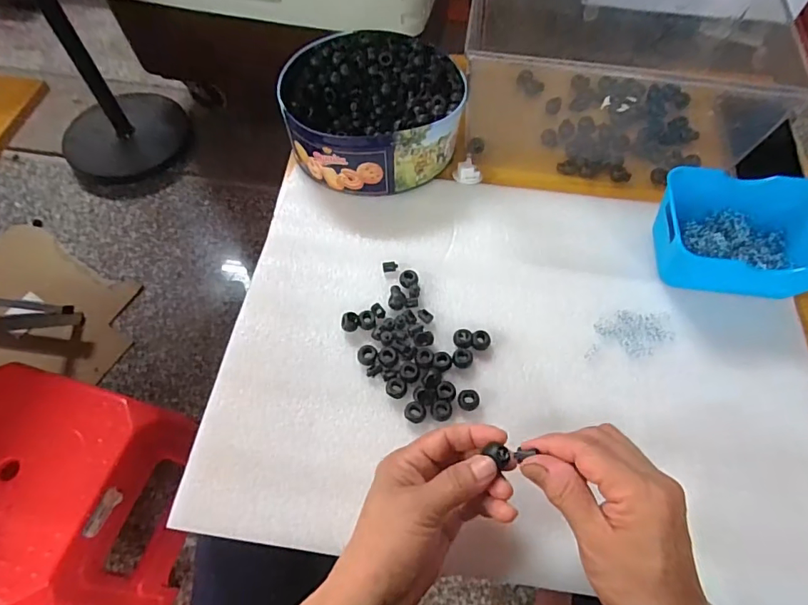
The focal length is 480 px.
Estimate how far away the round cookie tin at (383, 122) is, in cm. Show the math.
Endpoints: (276, 98), (467, 98)
Real size ≈ 21.3 cm
Apparent size = 467 − 276 = 191 px
Distance from the camera = focal length × real size ÷ apparent size = 480 × 21.3 ÷ 191 = 53.5 cm
